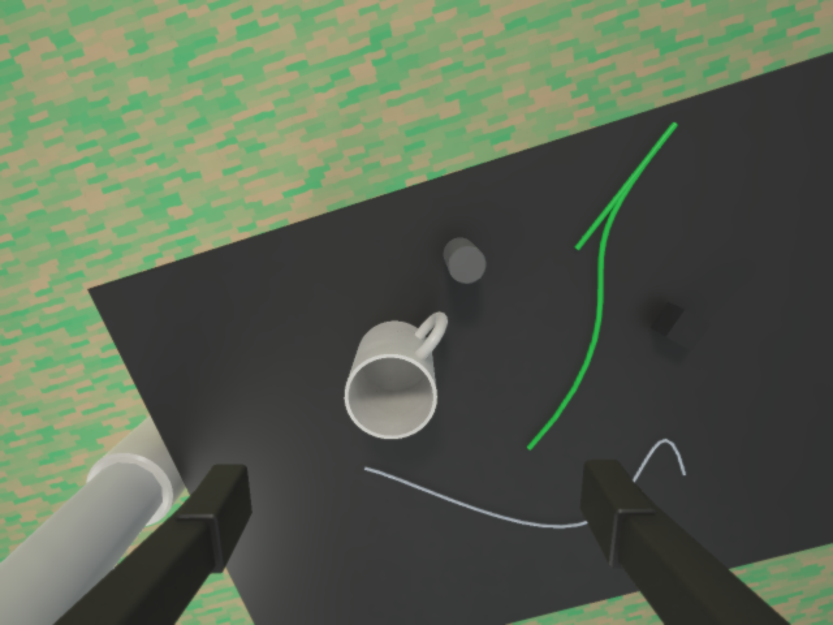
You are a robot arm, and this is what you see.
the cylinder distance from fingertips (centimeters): 27.8
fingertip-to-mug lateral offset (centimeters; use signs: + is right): -2.0
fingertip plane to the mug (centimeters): 33.8
